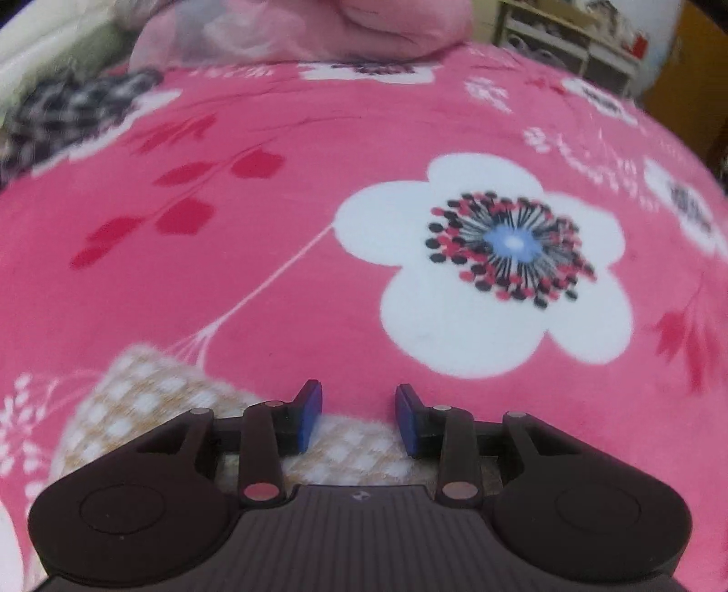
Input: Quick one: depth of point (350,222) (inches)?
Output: Roughly 9.4 in from the viewpoint.
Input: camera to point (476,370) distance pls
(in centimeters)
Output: About 17.8 cm from the camera.
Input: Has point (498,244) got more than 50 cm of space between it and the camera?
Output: No.
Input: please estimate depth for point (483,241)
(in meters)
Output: Around 0.236 m.
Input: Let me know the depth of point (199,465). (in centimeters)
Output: The camera is 6.4 cm from point (199,465).
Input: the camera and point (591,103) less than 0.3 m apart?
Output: No.
